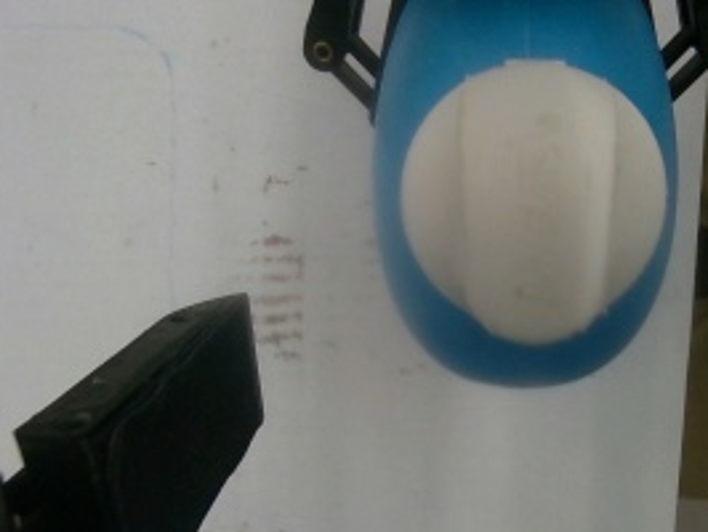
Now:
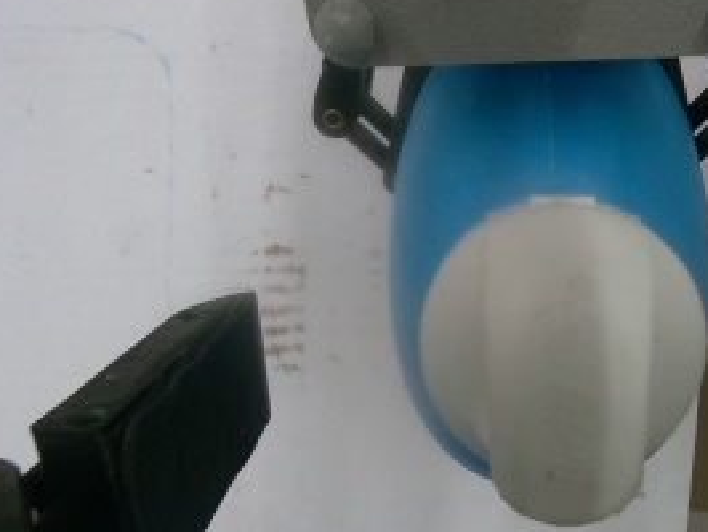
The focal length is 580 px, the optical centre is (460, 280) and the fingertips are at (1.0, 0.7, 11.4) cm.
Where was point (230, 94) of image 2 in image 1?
[229, 89]
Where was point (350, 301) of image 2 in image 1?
[347, 290]
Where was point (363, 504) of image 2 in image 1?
[361, 487]
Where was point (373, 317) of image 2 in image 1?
[371, 305]
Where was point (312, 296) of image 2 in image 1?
[311, 285]
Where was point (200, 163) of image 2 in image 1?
[201, 157]
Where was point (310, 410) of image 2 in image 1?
[308, 397]
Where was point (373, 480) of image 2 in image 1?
[371, 463]
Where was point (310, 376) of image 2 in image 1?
[308, 363]
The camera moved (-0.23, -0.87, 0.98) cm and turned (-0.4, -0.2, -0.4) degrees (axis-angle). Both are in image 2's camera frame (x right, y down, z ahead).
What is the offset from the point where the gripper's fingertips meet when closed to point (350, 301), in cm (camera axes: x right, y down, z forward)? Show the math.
In image 1: (347, 290)
Lens distortion: small
Without the rotation = (347, 290) rotated by (0.4, 0.2, 0.4) degrees = (349, 285)
Shift in y = 285 - 301 = -16 px
Pixels from centre = 285 - 280 = 5 px
Depth = (focal length * move down - pixels from centre * move ahead) / shift = (580 * (-0.87) - 5 * 0.98) / (-16) = (-504.6 - 4.9) / (-16) = -509.5 / (-16) = 31.8 cm
Right of the camera = (x - centre x) * depth / focal length = (350 - 460) * 31.8 / 580 = -6.0 cm
Down from the camera = (y - centre y) * depth / focal length = (301 - 280) * 31.8 / 580 = 1.2 cm
From the fingertips = (right, down, depth) - fingertips = (-6.0, 1.2, 31.8) - (1.0, 0.7, 11.4) = (-7.0, 0.5, 20.4) cm
Between the fingers? no
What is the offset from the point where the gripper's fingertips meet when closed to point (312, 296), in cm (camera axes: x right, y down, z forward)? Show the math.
In image 1: (311, 285)
Lens distortion: small
Without the rotation = (311, 285) rotated by (0.4, 0.2, 0.4) degrees = (313, 280)
Shift in y = 280 - 296 = -16 px
Pixels from centre = 280 - 280 = 0 px
Depth = (focal length * move down - pixels from centre * move ahead) / shift = (580 * (-0.87) - 0 * 0.98) / (-16) = (-504.6 - 0) / (-16) = -504.6 / (-16) = 31.5 cm
Right of the camera = (x - centre x) * depth / focal length = (312 - 460) * 31.5 / 580 = -8.0 cm
Down from the camera = (y - centre y) * depth / focal length = (296 - 280) * 31.5 / 580 = 0.9 cm
From the fingertips = (right, down, depth) - fingertips = (-8.0, 0.9, 31.5) - (1.0, 0.7, 11.4) = (-9.0, 0.2, 20.1) cm
Between the fingers? no
